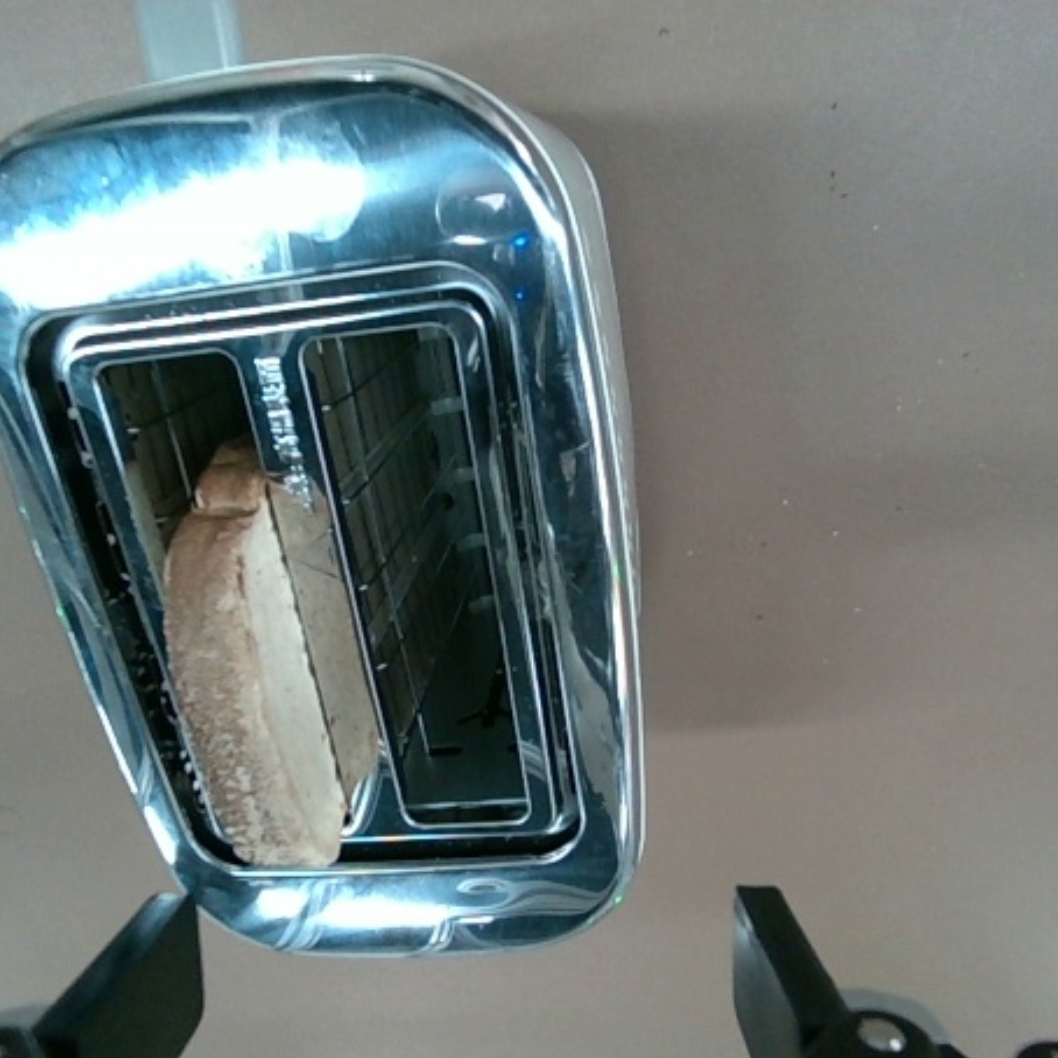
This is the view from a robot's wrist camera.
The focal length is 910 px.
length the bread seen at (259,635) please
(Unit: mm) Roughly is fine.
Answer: 106 millimeters
